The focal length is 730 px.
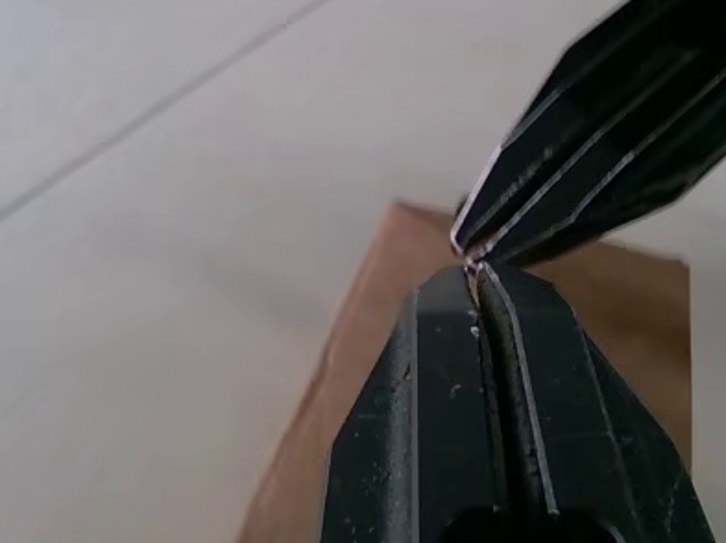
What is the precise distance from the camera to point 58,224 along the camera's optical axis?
25.1 centimetres

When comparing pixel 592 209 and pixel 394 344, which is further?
pixel 592 209

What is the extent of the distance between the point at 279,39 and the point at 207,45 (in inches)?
1.30

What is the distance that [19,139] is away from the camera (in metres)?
0.275

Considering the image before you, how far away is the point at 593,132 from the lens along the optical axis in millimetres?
115

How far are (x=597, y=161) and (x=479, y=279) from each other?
3.7cm

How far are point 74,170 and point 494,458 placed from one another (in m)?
0.241

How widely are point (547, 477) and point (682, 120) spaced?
79 millimetres

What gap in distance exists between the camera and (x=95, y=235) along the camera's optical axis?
25.0 cm

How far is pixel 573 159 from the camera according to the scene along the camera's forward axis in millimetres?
112

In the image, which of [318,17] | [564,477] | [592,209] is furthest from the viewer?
[318,17]

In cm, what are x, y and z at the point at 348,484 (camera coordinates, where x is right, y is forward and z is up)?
(-0.1, 6.3, -1.8)

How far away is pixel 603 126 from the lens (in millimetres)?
115

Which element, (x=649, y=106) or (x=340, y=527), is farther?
(x=649, y=106)

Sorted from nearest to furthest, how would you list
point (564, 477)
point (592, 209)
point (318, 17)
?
point (564, 477), point (592, 209), point (318, 17)

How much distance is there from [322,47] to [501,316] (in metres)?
0.281

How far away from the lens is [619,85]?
119 mm

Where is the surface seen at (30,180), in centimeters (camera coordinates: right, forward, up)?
(-11.8, 26.3, 3.3)

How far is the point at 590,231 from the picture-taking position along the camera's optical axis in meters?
0.112

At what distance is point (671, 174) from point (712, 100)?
0.051ft

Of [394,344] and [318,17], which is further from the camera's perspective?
[318,17]

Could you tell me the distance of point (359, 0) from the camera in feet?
1.199

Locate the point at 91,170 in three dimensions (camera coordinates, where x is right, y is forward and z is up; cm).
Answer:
(-9.9, 26.8, 3.7)
